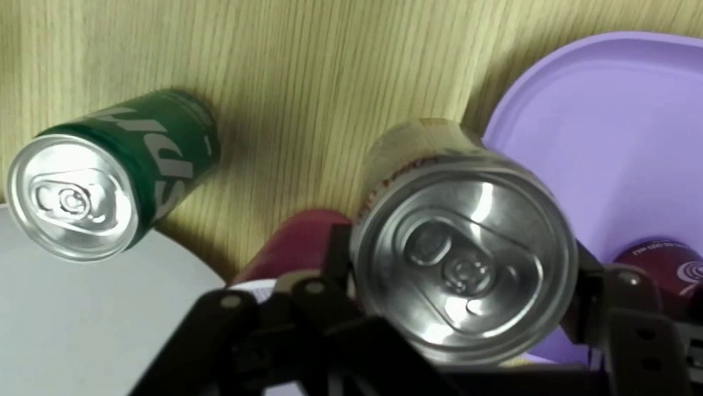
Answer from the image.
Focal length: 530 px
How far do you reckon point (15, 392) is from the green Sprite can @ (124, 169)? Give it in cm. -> About 26.9 centimetres.
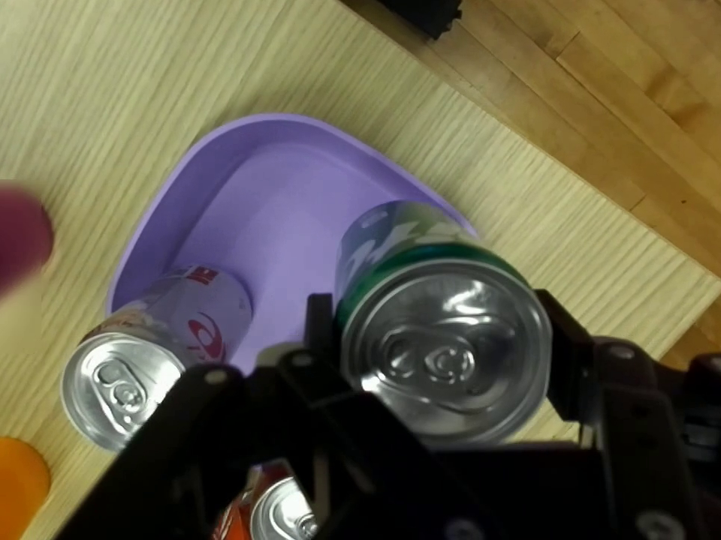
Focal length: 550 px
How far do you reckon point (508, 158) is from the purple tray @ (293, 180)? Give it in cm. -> About 11.6 centimetres.
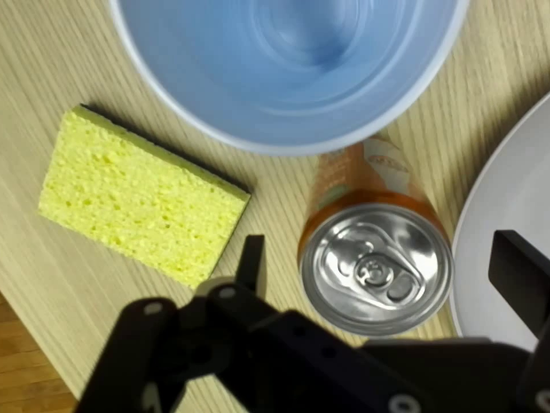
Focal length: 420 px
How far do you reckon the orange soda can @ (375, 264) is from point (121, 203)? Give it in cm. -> About 16.4 centimetres.
